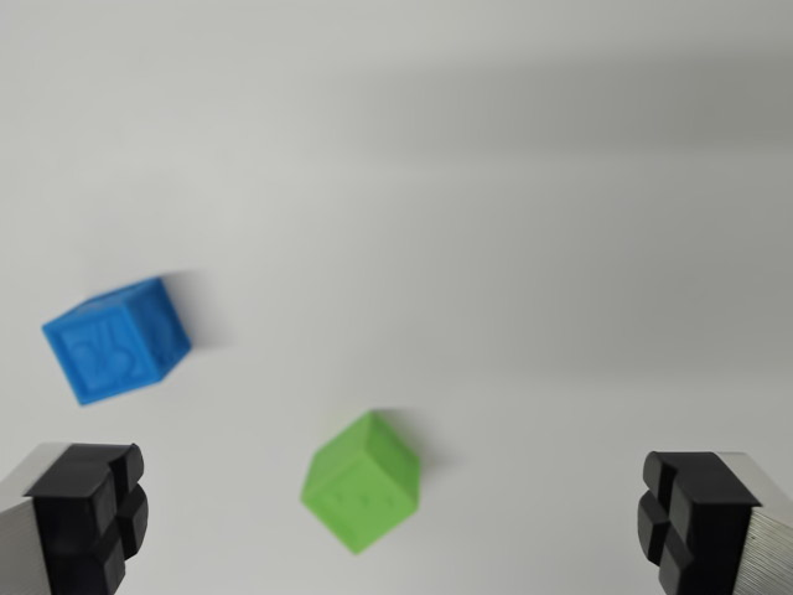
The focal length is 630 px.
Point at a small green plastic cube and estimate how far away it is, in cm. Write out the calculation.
Pixel: (361, 481)
Opposite edges: (319, 519), (408, 446)
Size in pixels = sqrt((408 - 319)^2 + (519 - 446)^2) = 115 px
Real size: about 7.7 cm
Distance = focal length * real size / size in pixels = 630 * 7.7 / 115 = 42.2 cm
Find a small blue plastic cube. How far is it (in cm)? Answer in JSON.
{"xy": [115, 341], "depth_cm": 36.7}
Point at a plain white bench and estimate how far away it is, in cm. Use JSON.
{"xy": [496, 186], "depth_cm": 38.5}
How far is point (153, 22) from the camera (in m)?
0.364
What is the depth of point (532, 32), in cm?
36.1
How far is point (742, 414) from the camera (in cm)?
42.5
